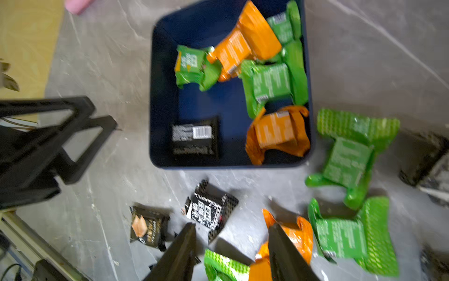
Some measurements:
Tell me the along-axis distance from the gripper's tips to the orange packet at (279, 133). Use mm.
approximately 100 mm

Along the line the hand is pointing, how far ahead of the fingertips does the black packet at (194, 138) lie, in mm?
approximately 134 mm

What left/right and up/down correction puts the orange packet at (279, 133) dead ahead of the jaws, in mm?
57 mm to the right, 16 mm up

Is the black packet at (194, 138) left or right of the gripper, and by how much, in mm?
48 mm to the left

